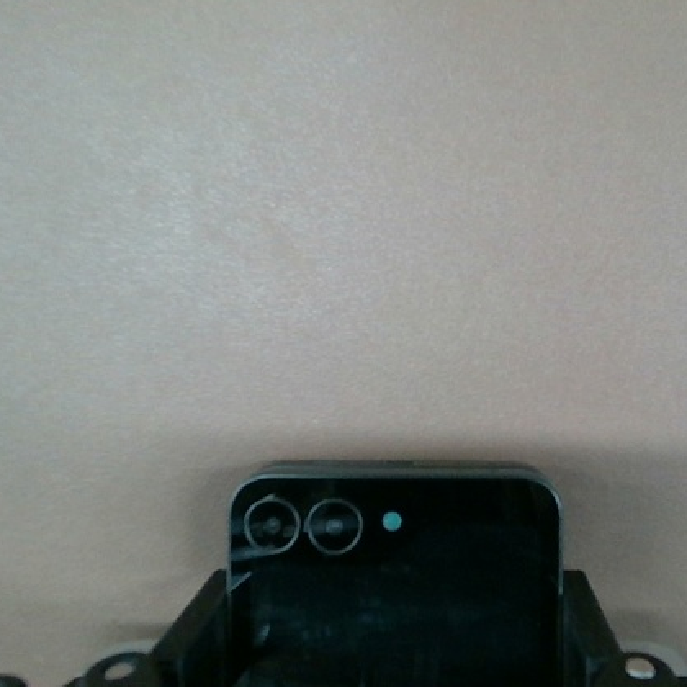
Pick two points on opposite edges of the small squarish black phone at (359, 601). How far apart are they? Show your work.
True span: about 6.7 cm
Endpoints: (231, 601), (560, 601)
Apparent span = 560 - 231 = 329 px
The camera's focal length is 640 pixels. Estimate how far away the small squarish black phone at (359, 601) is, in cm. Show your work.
Distance from the camera = focal length * true span / apparent span = 640 * 6.7 / 329 = 13.0 cm
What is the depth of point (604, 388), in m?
0.156
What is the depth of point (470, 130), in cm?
15.3
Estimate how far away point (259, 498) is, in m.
0.129
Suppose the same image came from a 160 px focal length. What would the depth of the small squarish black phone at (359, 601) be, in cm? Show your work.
Distance from the camera = focal length * true span / apparent span = 160 * 6.7 / 329 = 3.3 cm
